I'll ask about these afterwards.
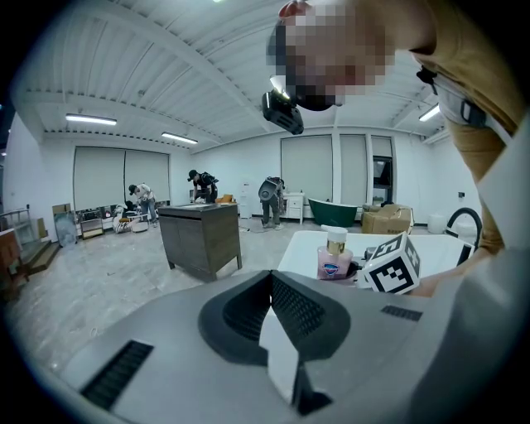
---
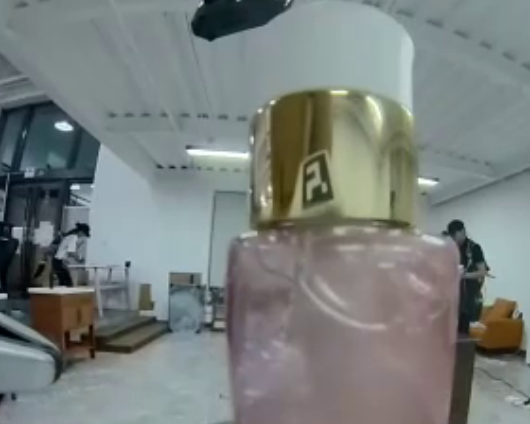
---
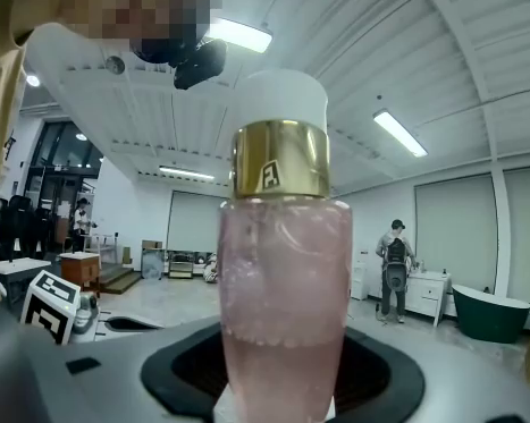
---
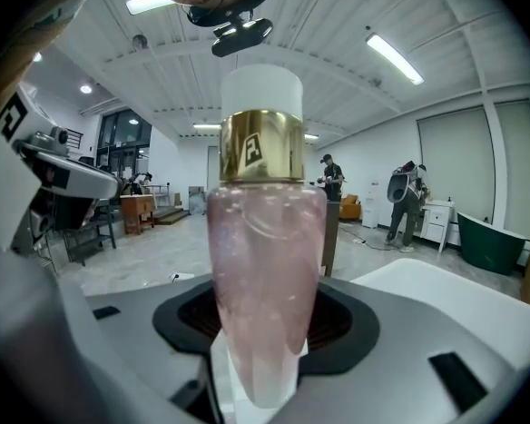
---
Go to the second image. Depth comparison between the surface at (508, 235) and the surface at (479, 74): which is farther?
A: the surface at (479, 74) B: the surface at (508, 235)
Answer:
B: the surface at (508, 235)
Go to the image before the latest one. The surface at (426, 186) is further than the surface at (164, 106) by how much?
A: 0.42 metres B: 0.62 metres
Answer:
A: 0.42 metres
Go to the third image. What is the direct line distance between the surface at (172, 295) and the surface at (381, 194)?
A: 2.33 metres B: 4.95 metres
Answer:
B: 4.95 metres
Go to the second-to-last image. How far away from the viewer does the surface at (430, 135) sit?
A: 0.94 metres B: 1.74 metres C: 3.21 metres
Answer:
B: 1.74 metres
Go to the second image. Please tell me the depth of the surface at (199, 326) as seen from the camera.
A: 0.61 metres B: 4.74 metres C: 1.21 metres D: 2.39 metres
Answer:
B: 4.74 metres
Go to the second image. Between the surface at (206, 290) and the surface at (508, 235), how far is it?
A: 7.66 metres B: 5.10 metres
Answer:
B: 5.10 metres
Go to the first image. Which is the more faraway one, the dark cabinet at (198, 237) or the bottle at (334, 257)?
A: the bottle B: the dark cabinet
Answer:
B: the dark cabinet
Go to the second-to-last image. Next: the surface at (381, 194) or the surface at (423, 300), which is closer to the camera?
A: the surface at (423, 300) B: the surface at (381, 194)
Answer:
A: the surface at (423, 300)
